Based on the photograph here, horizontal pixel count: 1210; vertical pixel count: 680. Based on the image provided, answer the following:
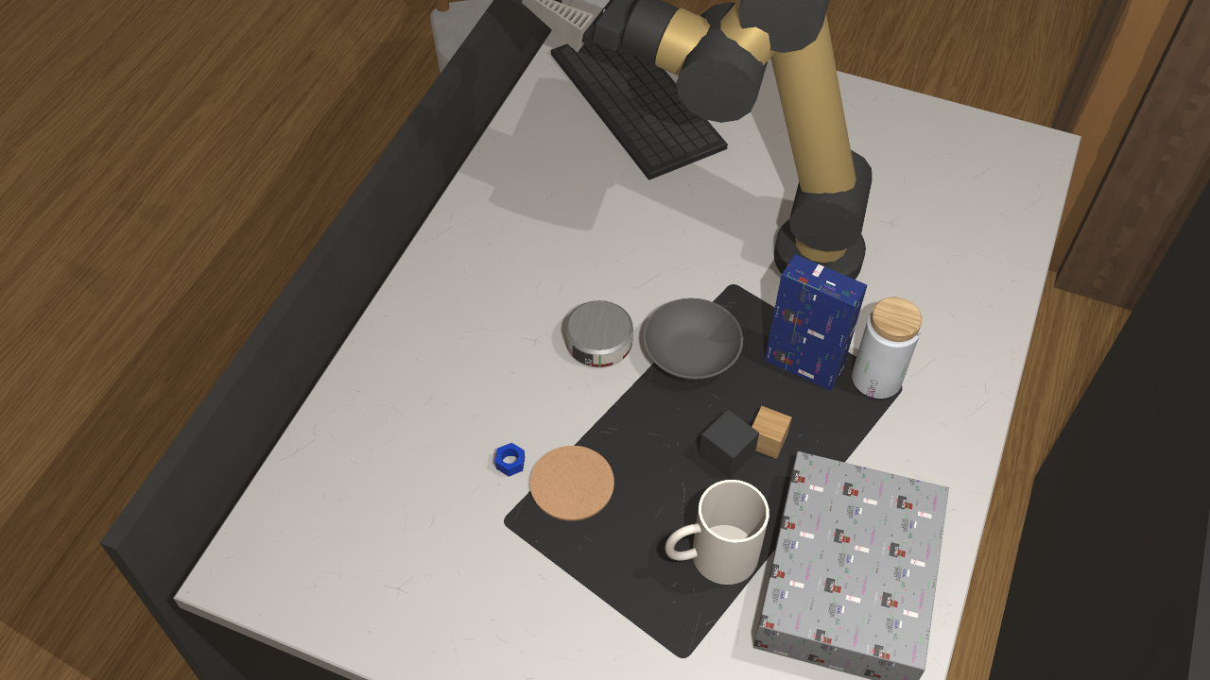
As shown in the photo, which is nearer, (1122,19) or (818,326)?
(818,326)

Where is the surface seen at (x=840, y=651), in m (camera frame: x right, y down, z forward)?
(0.242, 0.320, 1.244)

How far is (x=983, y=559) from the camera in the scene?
7.680ft

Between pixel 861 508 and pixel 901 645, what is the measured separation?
0.522 feet

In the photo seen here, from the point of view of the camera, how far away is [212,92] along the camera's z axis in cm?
310.6

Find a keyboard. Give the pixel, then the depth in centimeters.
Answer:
[639,108], 176.9 centimeters

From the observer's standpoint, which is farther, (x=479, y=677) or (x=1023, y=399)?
(x=1023, y=399)

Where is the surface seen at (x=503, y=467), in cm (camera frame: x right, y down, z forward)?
(-11.9, 14.8, 141.1)

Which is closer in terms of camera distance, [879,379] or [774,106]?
[879,379]

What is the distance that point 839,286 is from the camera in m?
1.374

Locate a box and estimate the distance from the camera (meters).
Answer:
[855, 570], 1.288 meters

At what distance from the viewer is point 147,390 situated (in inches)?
100.85

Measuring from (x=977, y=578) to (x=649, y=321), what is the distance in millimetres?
1143

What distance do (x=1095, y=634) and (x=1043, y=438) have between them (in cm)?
102.7

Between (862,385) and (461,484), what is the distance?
49.9 cm

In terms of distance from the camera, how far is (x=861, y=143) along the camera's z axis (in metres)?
1.753

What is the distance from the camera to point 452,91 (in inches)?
65.68

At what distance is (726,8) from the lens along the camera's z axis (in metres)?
1.332

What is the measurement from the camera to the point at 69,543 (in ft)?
7.709
